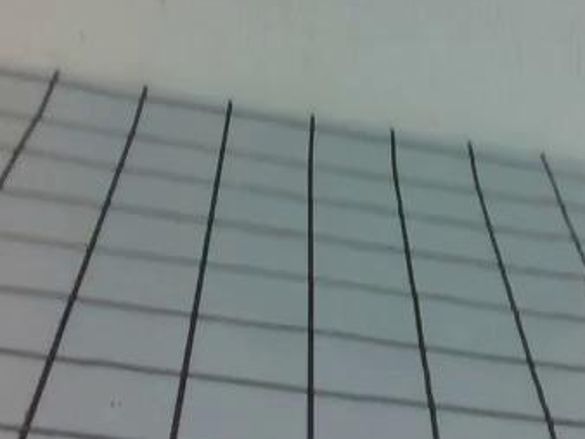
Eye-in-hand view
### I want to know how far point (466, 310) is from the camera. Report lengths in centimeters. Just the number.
49

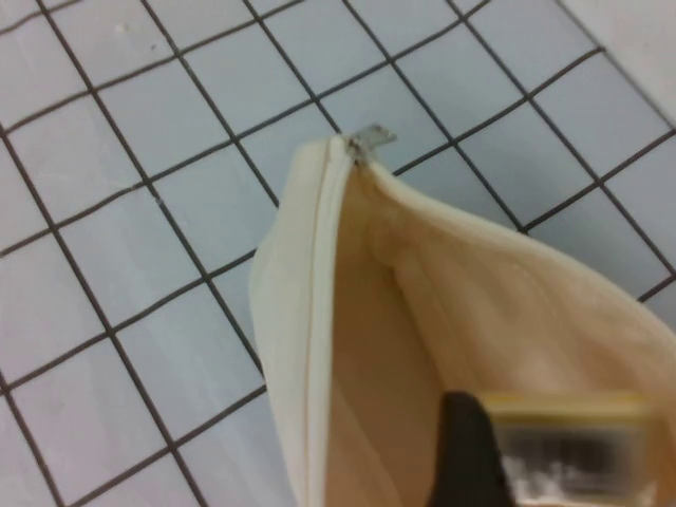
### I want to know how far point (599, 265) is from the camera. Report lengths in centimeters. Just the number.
31

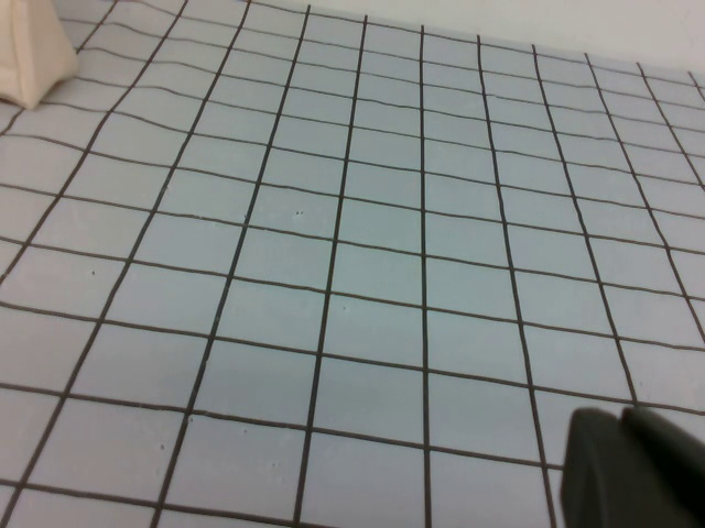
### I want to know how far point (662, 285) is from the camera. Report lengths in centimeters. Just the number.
39

